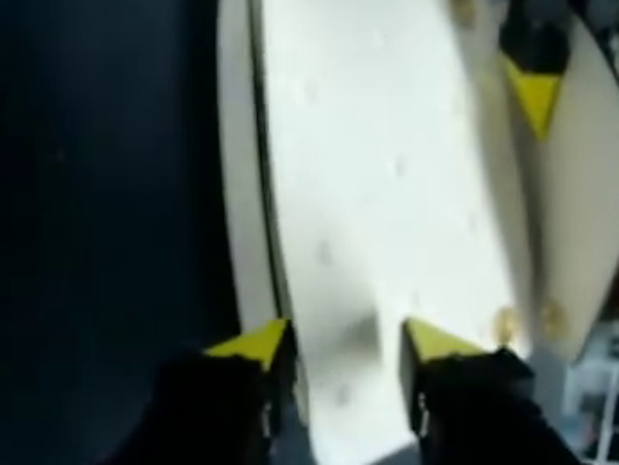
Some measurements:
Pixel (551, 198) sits 15.3cm from the camera.
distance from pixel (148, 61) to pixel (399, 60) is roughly 9.8cm
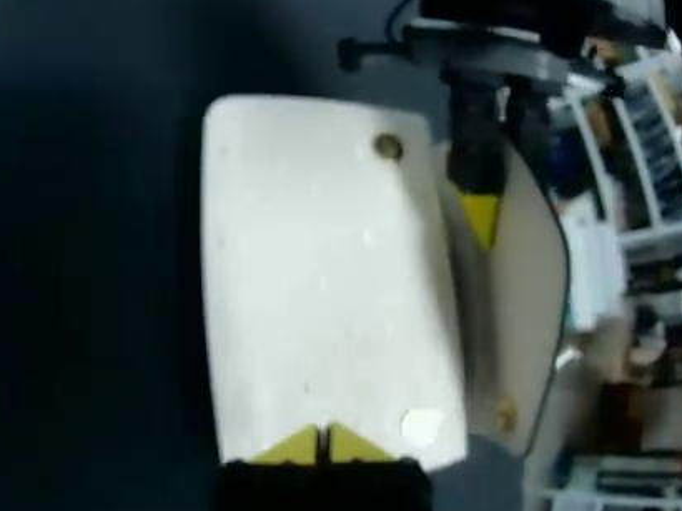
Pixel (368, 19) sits 38.1cm from the camera.
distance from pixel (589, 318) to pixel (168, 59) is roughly 178.9cm
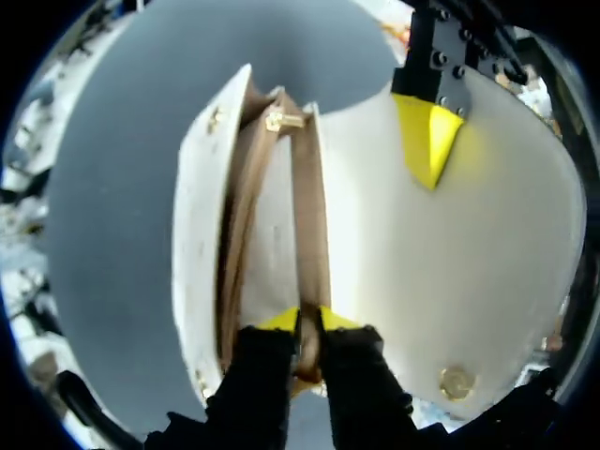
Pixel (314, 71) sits 24.6cm from the camera.
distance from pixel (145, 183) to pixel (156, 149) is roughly 4.0cm
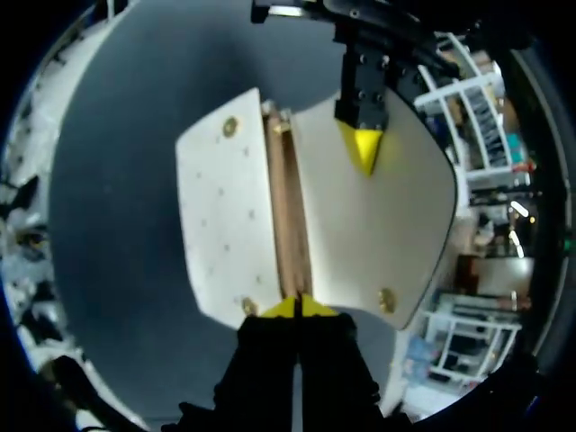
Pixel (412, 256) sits 10.2cm from the camera.
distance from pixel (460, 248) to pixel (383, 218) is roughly 490.7cm
